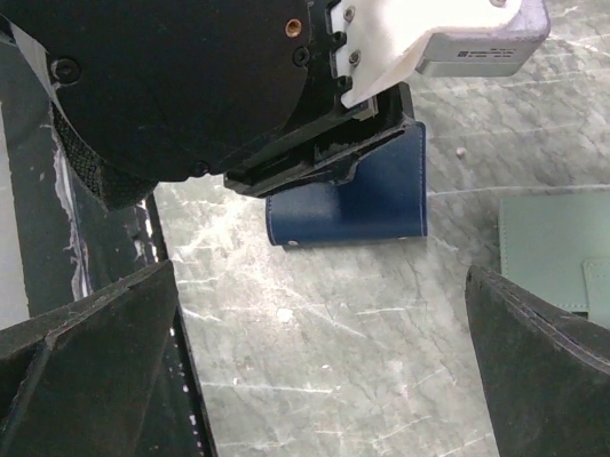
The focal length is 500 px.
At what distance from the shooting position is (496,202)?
311mm

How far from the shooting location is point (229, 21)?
99mm

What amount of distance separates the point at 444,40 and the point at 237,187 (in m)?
0.127

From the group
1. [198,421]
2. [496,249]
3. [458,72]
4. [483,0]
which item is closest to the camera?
[483,0]

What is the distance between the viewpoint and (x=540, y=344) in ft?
0.302

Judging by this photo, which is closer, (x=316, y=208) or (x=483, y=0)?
(x=483, y=0)

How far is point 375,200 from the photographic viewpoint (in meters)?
0.308

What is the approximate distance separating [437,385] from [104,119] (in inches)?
10.18

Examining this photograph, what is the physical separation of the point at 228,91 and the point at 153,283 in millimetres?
58

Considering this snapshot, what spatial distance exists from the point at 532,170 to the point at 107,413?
28.3 centimetres

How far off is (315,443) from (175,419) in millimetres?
99

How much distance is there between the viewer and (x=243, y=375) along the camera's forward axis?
13.29 inches

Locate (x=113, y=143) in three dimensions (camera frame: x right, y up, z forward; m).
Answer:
(-0.038, 0.017, 0.101)

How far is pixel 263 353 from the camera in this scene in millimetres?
336

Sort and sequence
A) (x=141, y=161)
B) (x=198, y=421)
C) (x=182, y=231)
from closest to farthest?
(x=141, y=161), (x=198, y=421), (x=182, y=231)

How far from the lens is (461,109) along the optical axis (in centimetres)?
33.3

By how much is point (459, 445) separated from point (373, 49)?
22.9cm

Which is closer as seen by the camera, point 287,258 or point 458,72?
point 458,72

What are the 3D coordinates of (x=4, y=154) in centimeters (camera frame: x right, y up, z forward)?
(-26.8, 6.6, 45.5)

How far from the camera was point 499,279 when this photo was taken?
126mm

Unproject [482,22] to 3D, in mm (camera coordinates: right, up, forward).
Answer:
(55, 64, 148)

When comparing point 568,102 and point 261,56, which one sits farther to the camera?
point 568,102

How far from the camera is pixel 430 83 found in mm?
344
